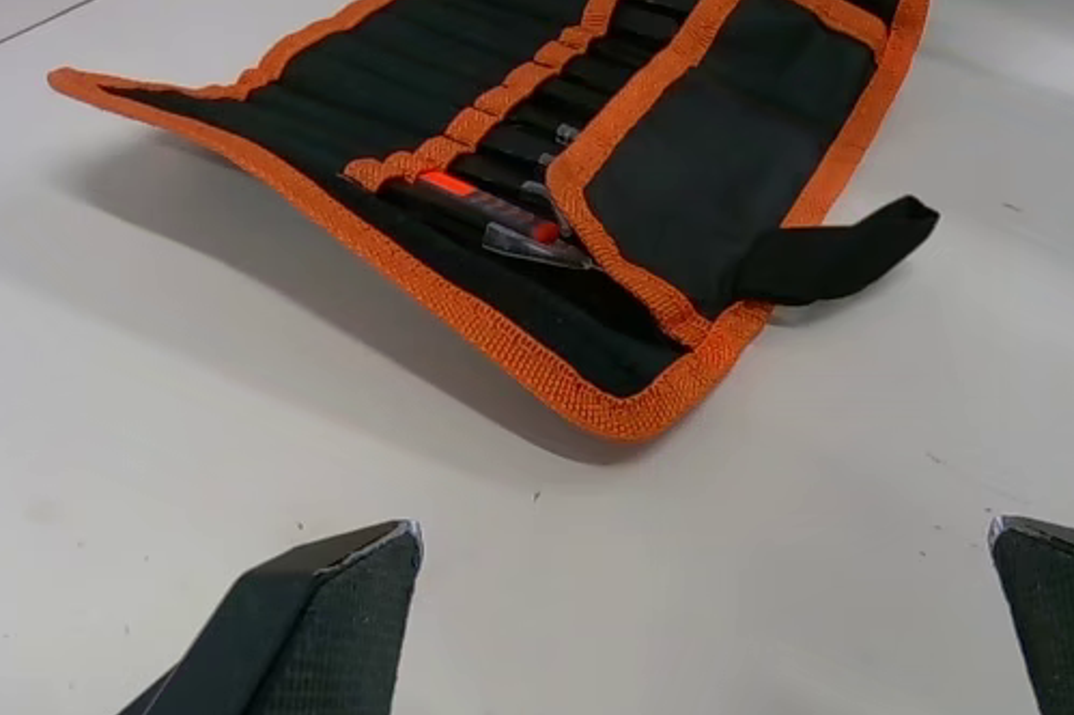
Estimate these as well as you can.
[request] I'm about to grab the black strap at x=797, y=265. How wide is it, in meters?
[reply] 0.017
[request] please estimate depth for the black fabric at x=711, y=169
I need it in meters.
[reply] 0.220
